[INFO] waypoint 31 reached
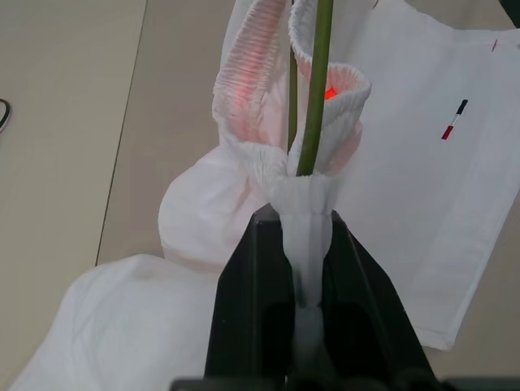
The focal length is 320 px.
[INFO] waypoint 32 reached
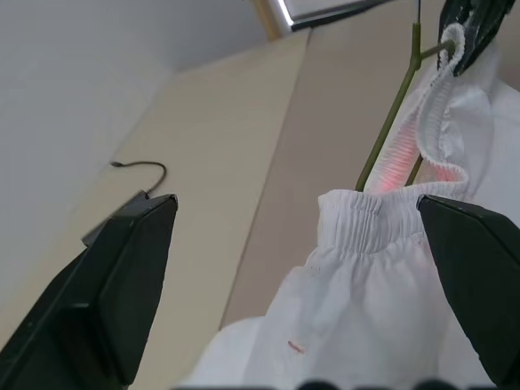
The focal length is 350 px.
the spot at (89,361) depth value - 6.4 cm
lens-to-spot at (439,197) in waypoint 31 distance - 21.6 cm
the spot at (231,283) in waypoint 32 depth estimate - 36.7 cm
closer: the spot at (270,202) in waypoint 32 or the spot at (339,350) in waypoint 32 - the spot at (339,350) in waypoint 32
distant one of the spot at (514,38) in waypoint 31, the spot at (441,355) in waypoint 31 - the spot at (514,38) in waypoint 31
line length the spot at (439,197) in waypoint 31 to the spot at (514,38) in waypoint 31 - 16.1 cm
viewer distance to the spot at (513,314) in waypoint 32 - 6.6 cm
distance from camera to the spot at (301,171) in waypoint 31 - 7.3 cm
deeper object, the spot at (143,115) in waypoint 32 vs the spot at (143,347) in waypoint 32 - the spot at (143,115) in waypoint 32
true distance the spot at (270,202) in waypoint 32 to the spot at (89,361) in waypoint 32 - 37.0 cm
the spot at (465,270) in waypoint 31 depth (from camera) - 19.3 cm
